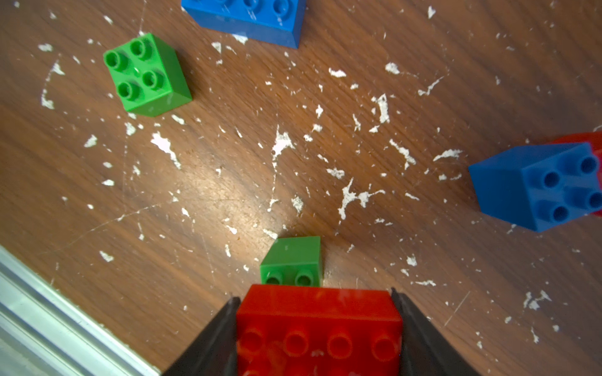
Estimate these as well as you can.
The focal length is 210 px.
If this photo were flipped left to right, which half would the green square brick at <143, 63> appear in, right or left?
right

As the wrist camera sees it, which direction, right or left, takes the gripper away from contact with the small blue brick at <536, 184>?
left

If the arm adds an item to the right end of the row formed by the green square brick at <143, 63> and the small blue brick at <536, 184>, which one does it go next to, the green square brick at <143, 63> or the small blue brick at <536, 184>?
the small blue brick

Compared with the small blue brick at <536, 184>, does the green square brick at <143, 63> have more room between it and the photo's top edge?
no

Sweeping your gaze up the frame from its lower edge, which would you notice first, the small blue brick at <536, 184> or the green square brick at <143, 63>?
the small blue brick

